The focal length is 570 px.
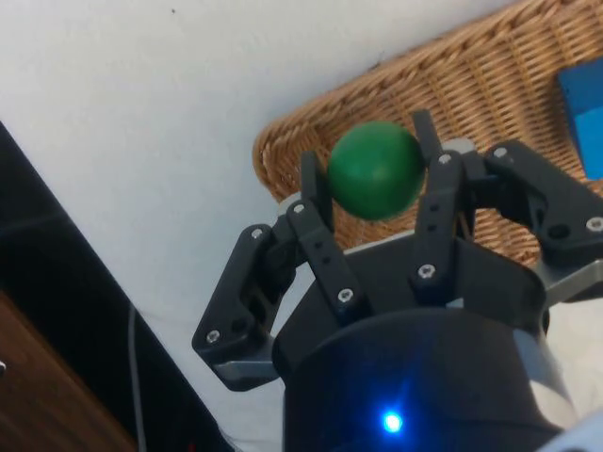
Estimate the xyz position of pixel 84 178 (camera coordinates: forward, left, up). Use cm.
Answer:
(49.5, 18.8, 5.0)

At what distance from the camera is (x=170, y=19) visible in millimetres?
384

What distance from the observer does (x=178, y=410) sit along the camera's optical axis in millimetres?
1075

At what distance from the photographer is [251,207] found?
0.489m

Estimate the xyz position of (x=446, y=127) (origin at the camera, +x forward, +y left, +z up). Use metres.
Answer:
(0.387, -0.096, 0.073)

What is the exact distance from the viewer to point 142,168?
476 millimetres

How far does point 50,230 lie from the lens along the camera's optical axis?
1.326 meters

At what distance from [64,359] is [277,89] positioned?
568 millimetres

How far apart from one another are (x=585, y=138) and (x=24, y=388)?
0.793 meters

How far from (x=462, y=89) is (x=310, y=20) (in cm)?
10.7

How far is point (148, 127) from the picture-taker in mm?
447

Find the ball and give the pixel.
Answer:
(376, 169)

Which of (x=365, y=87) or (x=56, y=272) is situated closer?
(x=365, y=87)

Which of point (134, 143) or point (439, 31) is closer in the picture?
point (439, 31)

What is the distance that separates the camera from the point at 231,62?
39.8 cm

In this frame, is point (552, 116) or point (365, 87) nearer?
point (365, 87)

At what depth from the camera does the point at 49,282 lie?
1343mm
